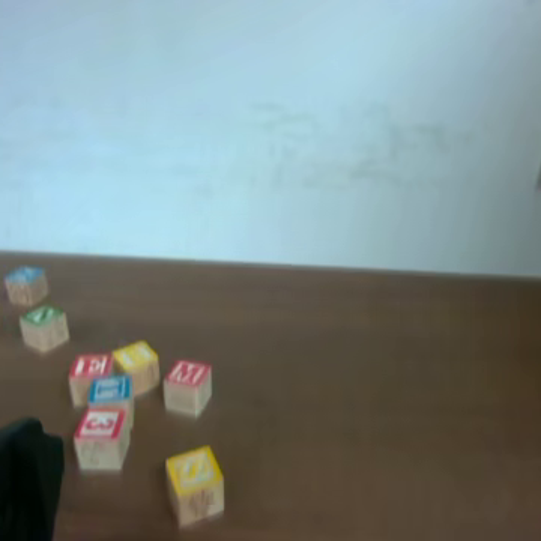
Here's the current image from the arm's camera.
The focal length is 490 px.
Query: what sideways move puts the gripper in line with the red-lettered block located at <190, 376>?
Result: Left by 82 mm
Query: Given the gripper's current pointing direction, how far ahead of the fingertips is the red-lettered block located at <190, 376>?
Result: About 259 mm
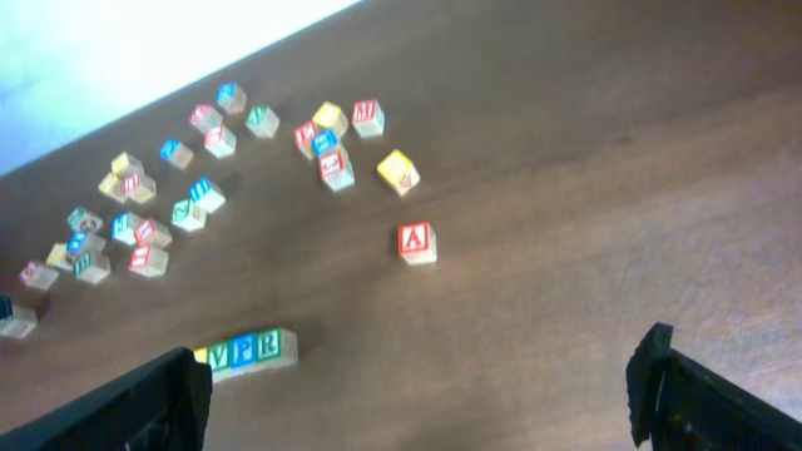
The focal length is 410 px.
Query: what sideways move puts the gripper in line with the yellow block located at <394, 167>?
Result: Left by 6 mm
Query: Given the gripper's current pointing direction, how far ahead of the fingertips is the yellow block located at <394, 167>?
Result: About 360 mm
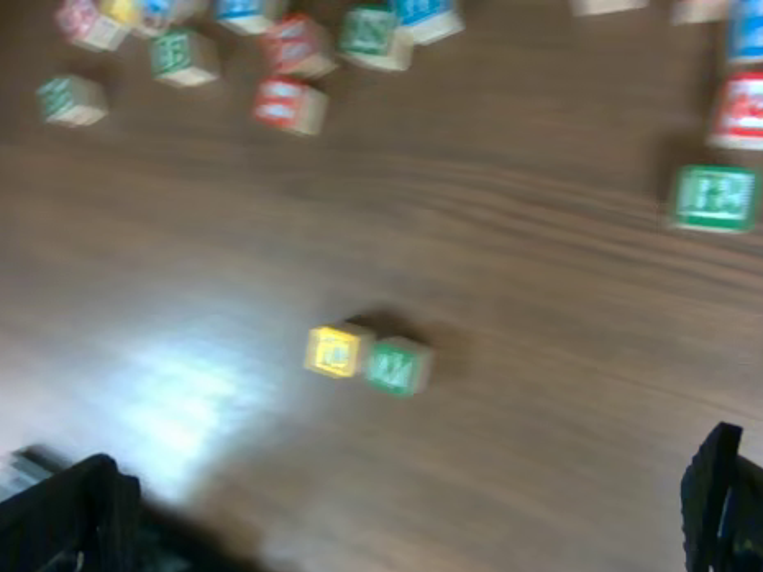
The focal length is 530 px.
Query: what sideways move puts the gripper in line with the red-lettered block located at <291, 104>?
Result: Left by 65 mm
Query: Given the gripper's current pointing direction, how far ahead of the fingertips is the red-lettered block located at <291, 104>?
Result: About 317 mm
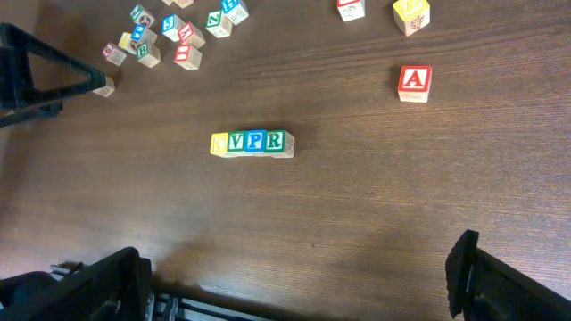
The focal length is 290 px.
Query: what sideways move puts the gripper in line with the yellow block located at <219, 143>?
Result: Left by 95 mm
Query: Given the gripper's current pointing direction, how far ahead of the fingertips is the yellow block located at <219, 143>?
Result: About 321 mm
